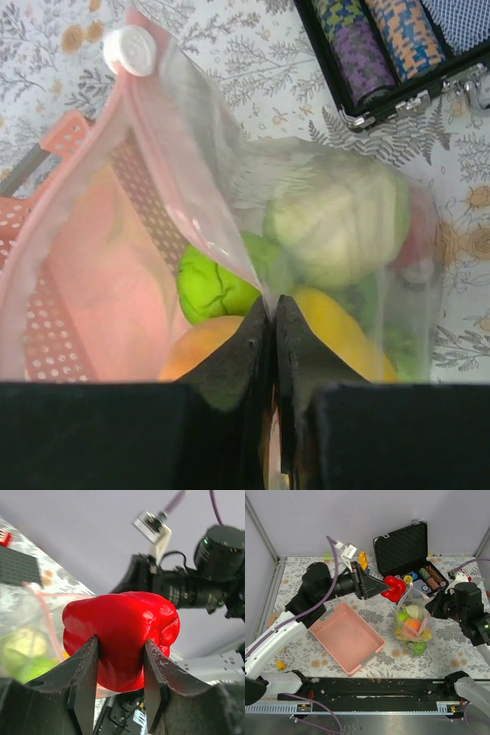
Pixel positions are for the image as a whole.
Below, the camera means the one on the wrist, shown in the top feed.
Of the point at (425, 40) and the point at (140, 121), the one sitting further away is the point at (425, 40).
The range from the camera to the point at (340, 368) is 8.4 cm.
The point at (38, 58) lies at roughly 63.6 cm from the camera.
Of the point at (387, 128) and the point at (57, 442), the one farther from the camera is the point at (387, 128).
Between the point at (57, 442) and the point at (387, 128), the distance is 41.6 cm.
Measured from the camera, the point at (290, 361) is 8.9 cm away.
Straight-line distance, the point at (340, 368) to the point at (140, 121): 10.1 cm.
